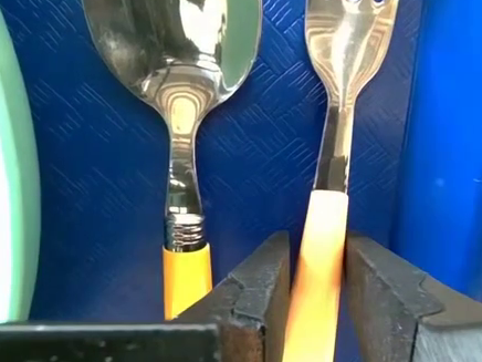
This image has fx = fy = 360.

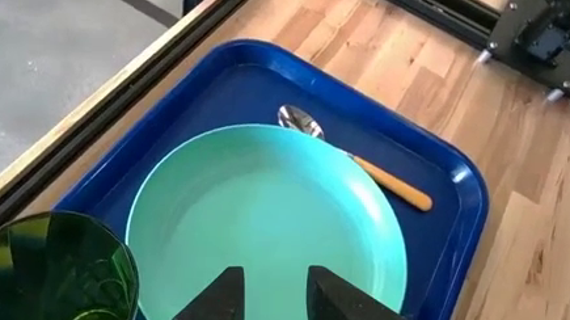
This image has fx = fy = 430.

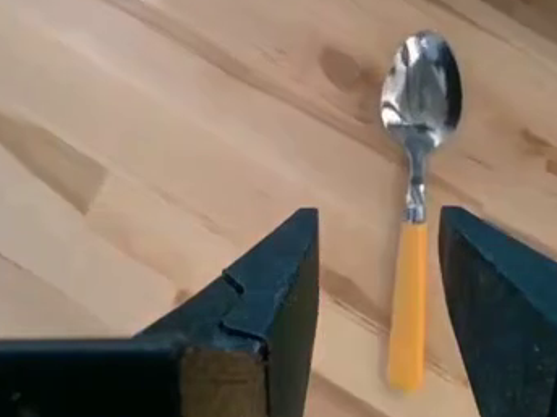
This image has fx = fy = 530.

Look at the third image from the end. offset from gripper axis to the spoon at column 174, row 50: left: 3.7 cm and up: 5.6 cm
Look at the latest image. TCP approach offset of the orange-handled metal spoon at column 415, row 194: 15.9 cm
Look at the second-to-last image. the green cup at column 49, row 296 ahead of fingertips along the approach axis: 15.5 cm
